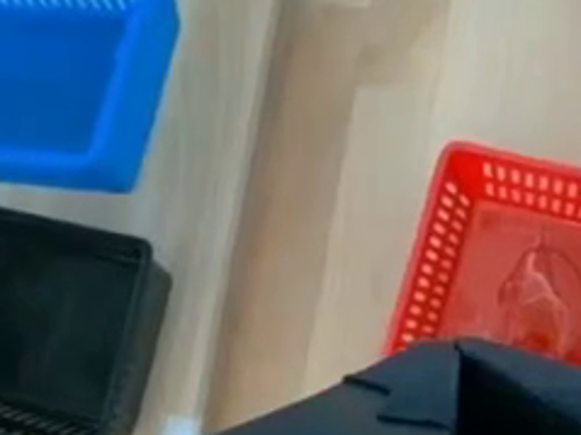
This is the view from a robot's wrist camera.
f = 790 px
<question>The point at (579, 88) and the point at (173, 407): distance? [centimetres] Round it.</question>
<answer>about 28 cm</answer>
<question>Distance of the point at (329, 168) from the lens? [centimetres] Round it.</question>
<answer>about 47 cm</answer>
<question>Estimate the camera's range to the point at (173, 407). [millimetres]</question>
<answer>about 428 mm</answer>
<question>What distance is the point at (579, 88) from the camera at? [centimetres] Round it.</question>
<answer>about 43 cm</answer>
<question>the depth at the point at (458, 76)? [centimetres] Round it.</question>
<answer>about 45 cm</answer>
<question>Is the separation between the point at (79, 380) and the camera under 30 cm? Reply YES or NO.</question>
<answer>NO</answer>
